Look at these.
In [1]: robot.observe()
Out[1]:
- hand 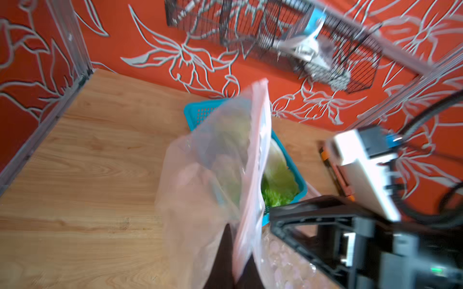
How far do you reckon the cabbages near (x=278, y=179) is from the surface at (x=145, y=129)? 40.5 centimetres.
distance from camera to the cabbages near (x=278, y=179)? 40.7 centimetres.
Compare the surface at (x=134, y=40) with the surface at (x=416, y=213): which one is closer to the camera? The surface at (x=416, y=213).
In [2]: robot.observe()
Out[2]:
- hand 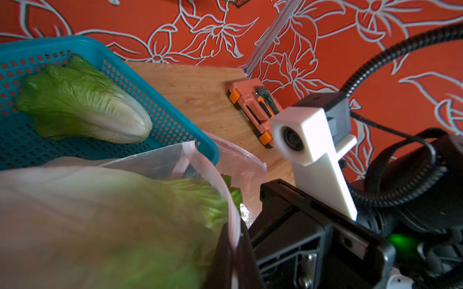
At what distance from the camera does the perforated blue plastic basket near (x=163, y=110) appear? 34.1 centimetres.
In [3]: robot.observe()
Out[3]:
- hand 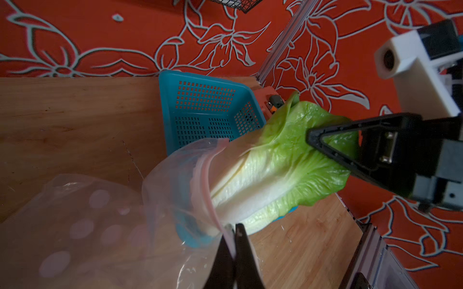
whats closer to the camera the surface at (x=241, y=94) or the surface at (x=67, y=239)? The surface at (x=67, y=239).
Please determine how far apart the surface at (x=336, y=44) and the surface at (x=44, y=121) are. 80.8 centimetres.
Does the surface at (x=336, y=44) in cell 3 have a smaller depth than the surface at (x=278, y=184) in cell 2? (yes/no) No.
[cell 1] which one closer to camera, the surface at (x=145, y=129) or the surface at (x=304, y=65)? The surface at (x=304, y=65).
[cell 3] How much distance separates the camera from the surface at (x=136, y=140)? 36.8 centimetres.
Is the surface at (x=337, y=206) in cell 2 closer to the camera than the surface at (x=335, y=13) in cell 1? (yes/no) Yes.
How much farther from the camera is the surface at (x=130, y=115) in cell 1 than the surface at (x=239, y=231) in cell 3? 40.7 centimetres.
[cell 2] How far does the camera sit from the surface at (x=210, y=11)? 50.0 centimetres.
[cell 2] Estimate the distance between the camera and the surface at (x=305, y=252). 11.1 centimetres.
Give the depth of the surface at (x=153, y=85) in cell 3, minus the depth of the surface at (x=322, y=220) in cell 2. 35.3 centimetres.
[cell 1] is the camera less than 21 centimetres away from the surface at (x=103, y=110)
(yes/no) No.
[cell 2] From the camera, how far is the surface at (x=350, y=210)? 11.9 centimetres.
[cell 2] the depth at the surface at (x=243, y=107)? 58.8 centimetres.
